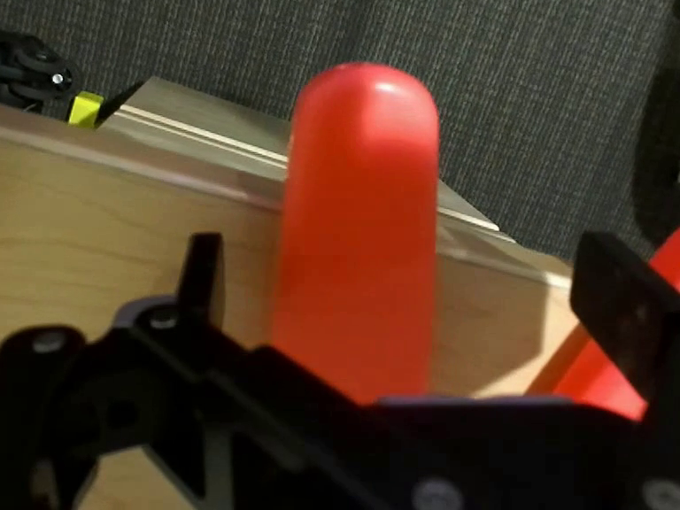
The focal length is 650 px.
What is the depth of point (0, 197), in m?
0.164
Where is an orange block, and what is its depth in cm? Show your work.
Location: (361, 243)
Edge pixels: (280, 226), (437, 238)
Apparent size = sqrt((437 - 280)^2 + (238 - 226)^2) = 157 px
Physical size ≈ 3.9 cm
Depth = focal length * physical size / apparent size = 650 * 3.9 / 157 = 16.1 cm
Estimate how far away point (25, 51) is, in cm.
78.0
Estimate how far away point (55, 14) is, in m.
0.905
